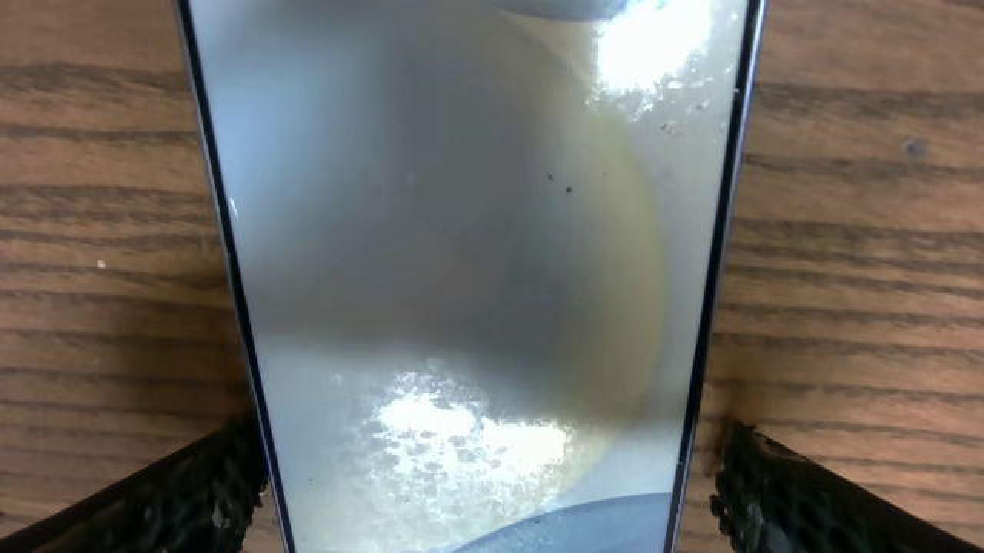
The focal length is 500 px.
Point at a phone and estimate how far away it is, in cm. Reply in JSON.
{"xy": [472, 151], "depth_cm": 7.5}
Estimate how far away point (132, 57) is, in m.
0.074
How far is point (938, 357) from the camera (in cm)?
9.3
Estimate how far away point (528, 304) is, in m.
0.084
